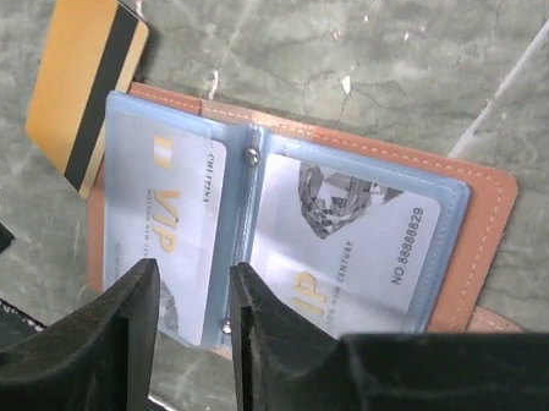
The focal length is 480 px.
The arm's lateral step to align the jaws with the card holder @ (347, 234) is 4.5 cm to the right.
The distance between the lens and the card holder @ (347, 234) is 14.8 cm.
Straight-line range from the fingertips to the gold credit card @ (95, 42): 10.6 cm.
